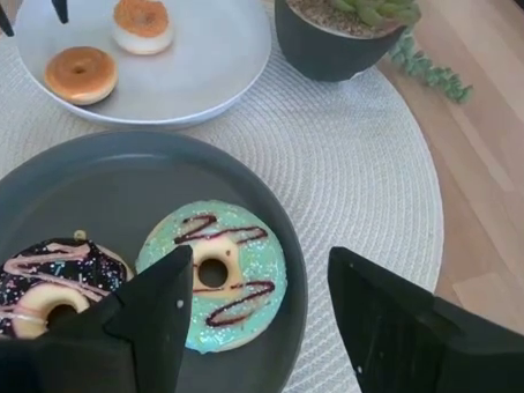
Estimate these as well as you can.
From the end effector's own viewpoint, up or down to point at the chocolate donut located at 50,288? down
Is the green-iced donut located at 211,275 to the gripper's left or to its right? left
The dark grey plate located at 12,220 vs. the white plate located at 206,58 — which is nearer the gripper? the dark grey plate
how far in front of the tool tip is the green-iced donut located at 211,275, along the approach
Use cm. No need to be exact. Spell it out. nine centimetres
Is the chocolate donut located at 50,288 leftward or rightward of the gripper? left
